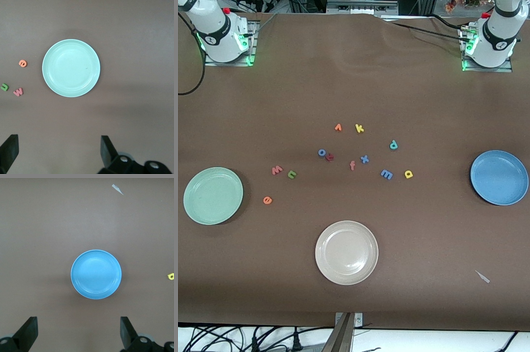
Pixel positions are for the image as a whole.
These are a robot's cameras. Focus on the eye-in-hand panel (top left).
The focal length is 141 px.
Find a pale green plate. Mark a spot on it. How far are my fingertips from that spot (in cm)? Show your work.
Where the fingertips would meet: at (60, 138), depth ≈ 16.4 cm
Pale green plate: at (71, 68), depth ≈ 50.0 cm
Forward = object depth − fingertip depth = 50.0 − 16.4 = 33.6 cm
Right of the fingertips ≈ 1.5 cm
Down from the fingertips ≈ -12.8 cm
Straight-line distance = √(forward² + right² + down²) = √(33.6² + 1.5² + (-12.8)²) = 36.0 cm
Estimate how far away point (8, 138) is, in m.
0.136
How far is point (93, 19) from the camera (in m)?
0.462
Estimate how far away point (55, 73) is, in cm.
50.5
